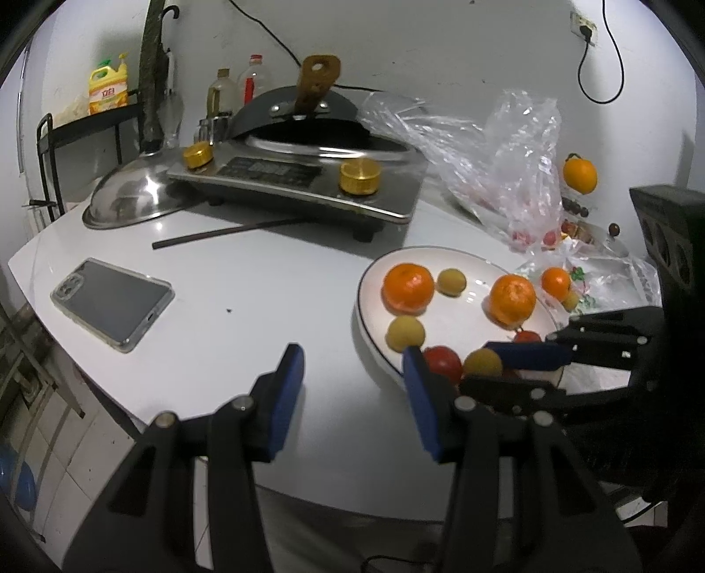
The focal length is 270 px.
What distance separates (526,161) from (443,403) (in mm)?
414

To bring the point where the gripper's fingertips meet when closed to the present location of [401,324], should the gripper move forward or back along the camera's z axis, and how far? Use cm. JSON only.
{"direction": "forward", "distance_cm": 4.4}

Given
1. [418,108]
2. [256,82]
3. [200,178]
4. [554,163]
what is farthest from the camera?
[256,82]

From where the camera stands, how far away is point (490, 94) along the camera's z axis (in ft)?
1.571

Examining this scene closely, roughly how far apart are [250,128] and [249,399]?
0.434 meters

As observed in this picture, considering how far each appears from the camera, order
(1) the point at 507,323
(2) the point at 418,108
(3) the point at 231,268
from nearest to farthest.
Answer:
(1) the point at 507,323, (3) the point at 231,268, (2) the point at 418,108

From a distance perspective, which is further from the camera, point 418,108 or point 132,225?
point 418,108

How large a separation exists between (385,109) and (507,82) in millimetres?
398

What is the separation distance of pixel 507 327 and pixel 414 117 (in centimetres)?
42.4

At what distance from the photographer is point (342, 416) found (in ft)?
0.481

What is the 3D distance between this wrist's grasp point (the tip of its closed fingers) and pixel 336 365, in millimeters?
50

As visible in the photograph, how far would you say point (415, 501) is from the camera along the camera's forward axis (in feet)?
0.350

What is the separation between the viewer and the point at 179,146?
71.6 centimetres

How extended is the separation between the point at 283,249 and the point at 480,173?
333 millimetres

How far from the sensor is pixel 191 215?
319 mm

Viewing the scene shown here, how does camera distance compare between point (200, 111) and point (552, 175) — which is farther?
point (200, 111)

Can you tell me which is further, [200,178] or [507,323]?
[200,178]

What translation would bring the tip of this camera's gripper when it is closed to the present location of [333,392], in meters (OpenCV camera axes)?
(-0.011, 0.032, 0.028)

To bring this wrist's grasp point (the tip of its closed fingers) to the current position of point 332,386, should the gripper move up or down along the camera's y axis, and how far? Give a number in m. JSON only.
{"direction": "down", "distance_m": 0.029}

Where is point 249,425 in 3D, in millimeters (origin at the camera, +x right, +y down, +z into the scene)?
(-30, 41, 67)

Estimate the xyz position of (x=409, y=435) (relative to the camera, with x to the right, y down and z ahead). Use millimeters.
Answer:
(34, 89, 140)

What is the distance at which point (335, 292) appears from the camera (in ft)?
0.771

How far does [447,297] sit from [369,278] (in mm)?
82

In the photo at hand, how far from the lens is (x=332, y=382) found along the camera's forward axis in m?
0.165

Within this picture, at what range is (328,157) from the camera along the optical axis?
295 mm

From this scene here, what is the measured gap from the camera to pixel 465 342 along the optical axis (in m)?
0.196

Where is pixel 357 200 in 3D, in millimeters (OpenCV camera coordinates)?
(6, -78, 240)
